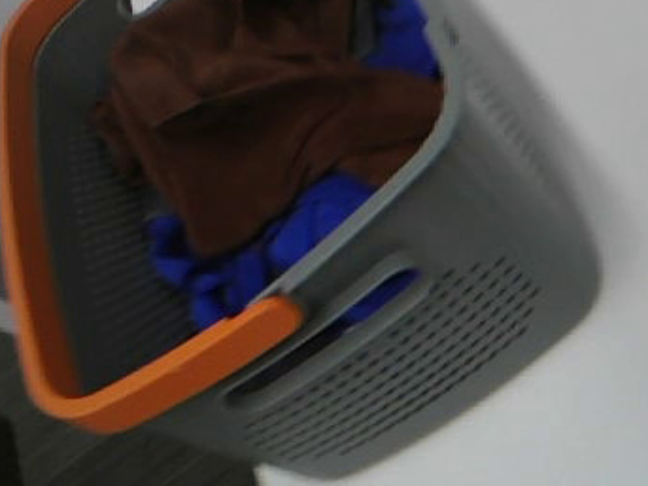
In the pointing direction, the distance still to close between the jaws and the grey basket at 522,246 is 320 millimeters.
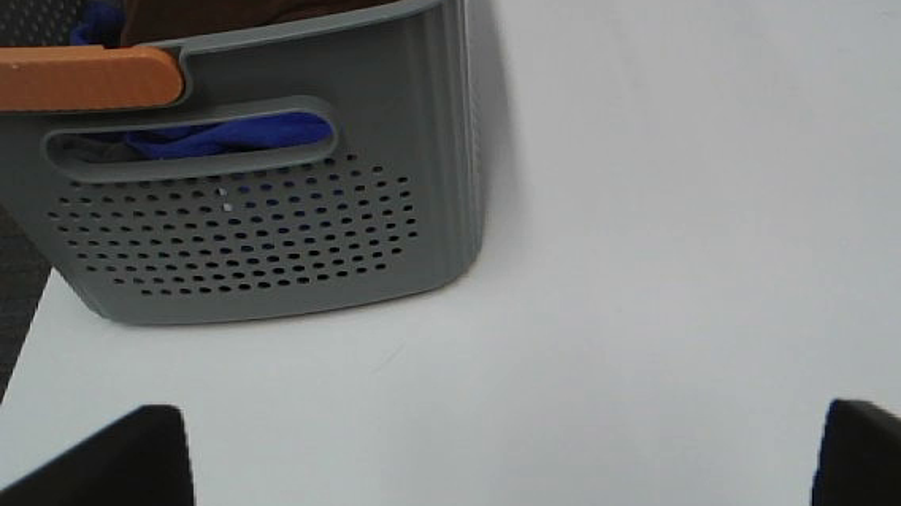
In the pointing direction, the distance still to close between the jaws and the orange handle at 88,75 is 203 millimeters.
